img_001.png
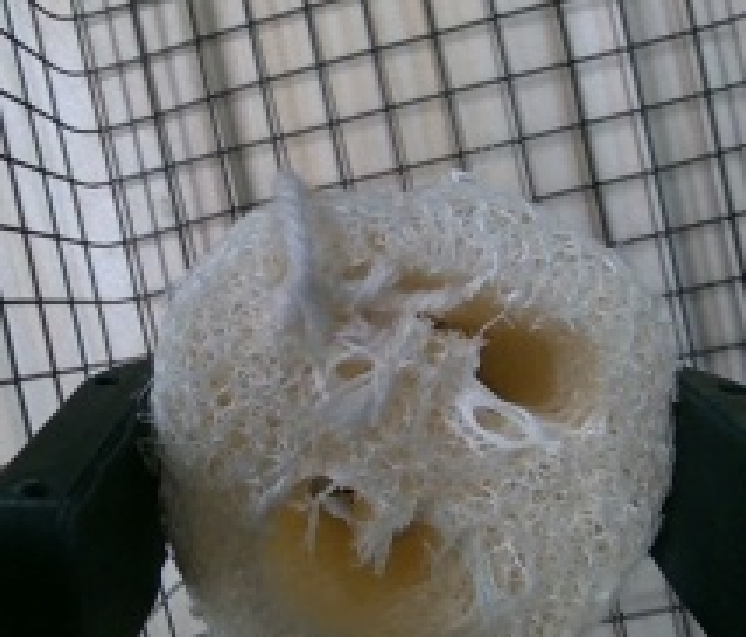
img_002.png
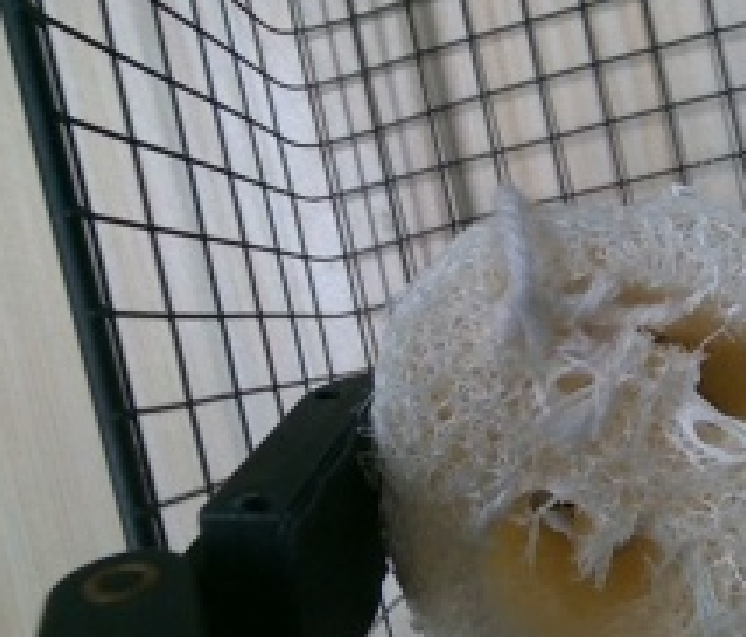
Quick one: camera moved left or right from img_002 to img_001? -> right
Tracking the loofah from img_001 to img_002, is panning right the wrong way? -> no
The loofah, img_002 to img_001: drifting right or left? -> left
